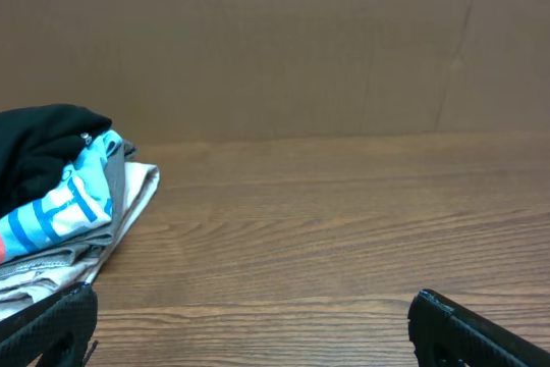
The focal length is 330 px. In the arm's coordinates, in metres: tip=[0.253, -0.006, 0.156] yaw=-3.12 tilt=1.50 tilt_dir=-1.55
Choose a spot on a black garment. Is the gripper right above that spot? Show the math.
Black garment: at (0, 153)
Spot straight below the gripper: below the picture
Offset right in the picture ≈ -0.224 m
Offset up in the picture ≈ 0.196 m
Picture right, in the arm's axes = (cos(yaw), sin(yaw)) = (cos(-3.12), sin(-3.12)) = (-1.000, -0.022)
Picture up, in the arm's axes = (-sin(yaw), cos(yaw)) = (0.022, -1.000)
Move = offset right * picture right + offset up * picture up = -0.224 * (-1.000, -0.022) + 0.196 * (0.022, -1.000) = (0.228, -0.191) m
Goal = tip + move = (0.253, -0.006) + (0.228, -0.191) = (0.481, -0.197) m
Length of the move = sqrt(0.228^2 + (-0.191)^2) = 0.297 m
Lined up (within 0.02 m)? 0.297 >= 0.02, so no
